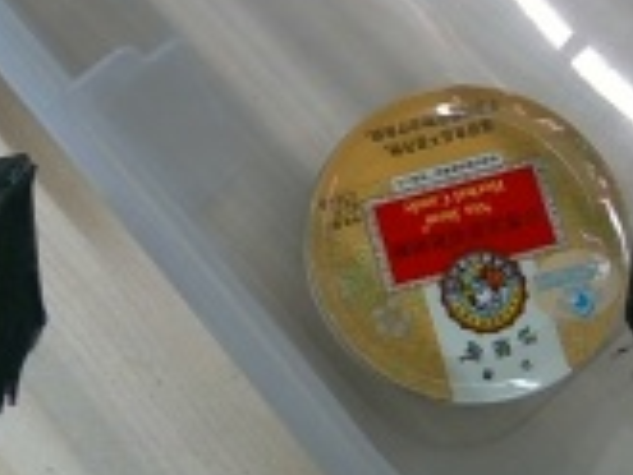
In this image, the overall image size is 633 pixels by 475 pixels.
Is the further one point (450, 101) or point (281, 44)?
point (281, 44)

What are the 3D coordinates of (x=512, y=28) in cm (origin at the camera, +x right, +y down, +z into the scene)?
(5.1, -5.5, 21.7)

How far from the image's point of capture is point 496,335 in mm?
180

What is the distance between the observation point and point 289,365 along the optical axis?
0.207m

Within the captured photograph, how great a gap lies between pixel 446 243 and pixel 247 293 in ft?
0.177

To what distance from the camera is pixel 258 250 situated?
8.28 inches

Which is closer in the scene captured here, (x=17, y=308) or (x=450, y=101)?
(x=17, y=308)

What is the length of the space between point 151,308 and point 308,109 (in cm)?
6.5

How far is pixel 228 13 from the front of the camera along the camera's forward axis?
0.716 feet

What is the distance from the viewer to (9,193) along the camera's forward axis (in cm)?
8.6

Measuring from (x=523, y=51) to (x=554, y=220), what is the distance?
56mm

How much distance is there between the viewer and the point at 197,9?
0.219 m

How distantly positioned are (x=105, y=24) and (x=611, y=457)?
166mm

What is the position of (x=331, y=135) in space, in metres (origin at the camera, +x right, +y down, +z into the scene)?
(0.004, -0.026, 0.214)

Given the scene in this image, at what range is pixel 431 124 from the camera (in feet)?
0.609

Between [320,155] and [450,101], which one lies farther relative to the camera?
[320,155]

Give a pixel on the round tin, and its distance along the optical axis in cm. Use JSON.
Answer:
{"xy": [466, 243], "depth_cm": 18.2}

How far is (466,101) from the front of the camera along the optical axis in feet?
0.611
